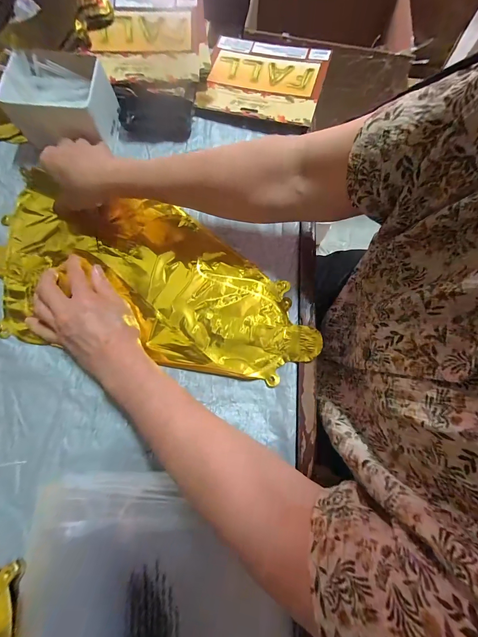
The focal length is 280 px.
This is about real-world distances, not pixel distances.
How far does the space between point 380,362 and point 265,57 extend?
51.3 cm

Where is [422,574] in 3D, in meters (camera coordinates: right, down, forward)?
(0.099, 0.137, 0.160)

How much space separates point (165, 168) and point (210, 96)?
0.751ft

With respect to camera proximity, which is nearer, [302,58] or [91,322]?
[91,322]

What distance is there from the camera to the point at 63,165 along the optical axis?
317 mm

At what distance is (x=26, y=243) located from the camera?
1.285 feet

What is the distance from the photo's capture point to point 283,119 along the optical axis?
405 millimetres

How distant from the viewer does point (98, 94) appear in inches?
15.36

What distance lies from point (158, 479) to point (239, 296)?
226 millimetres

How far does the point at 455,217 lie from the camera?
189 mm

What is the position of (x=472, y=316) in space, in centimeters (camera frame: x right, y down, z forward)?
(16.0, -0.2, 19.3)

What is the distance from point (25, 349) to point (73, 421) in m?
0.110

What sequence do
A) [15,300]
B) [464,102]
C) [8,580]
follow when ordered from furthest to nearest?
[15,300] → [8,580] → [464,102]

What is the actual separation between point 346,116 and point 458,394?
95.6cm

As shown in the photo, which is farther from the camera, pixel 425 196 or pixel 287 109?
pixel 287 109

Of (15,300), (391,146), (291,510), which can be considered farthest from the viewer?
(15,300)

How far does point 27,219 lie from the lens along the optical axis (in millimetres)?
399

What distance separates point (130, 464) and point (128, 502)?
3.5cm

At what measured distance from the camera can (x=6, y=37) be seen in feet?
1.423

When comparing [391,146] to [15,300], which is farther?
[15,300]

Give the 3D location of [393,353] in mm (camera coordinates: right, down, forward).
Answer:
(132, 29, 241)

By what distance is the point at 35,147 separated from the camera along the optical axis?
0.417m

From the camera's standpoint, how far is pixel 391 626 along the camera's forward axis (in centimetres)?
15.5
